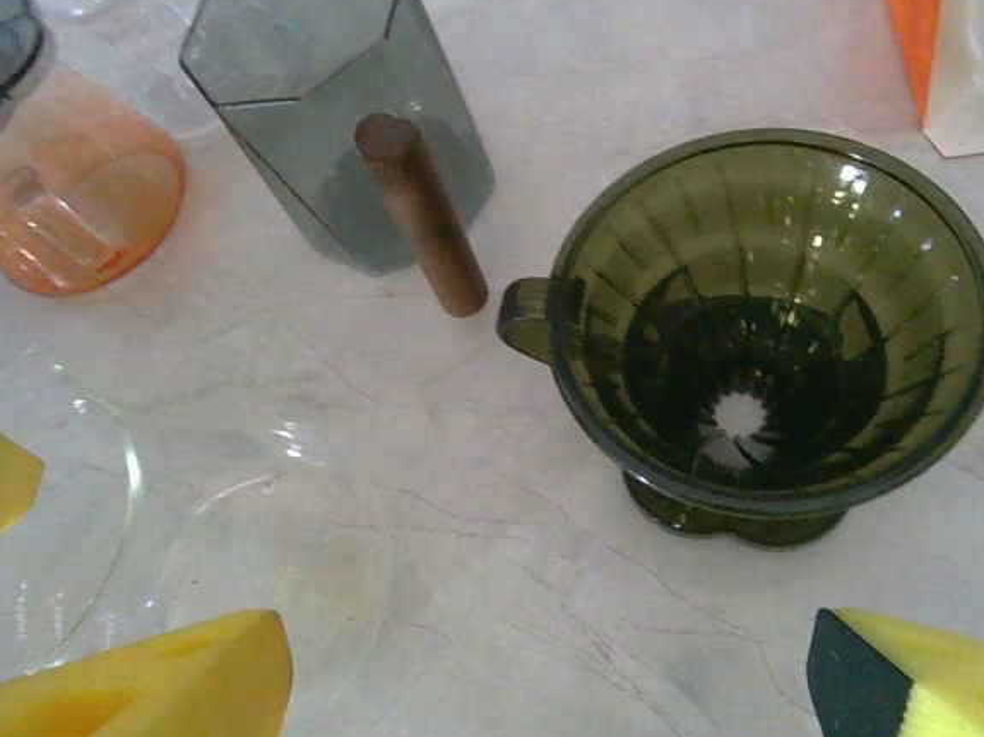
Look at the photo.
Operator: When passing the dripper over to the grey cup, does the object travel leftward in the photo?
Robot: yes
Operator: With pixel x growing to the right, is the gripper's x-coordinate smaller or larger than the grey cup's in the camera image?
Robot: larger
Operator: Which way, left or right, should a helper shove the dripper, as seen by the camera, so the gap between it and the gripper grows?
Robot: right
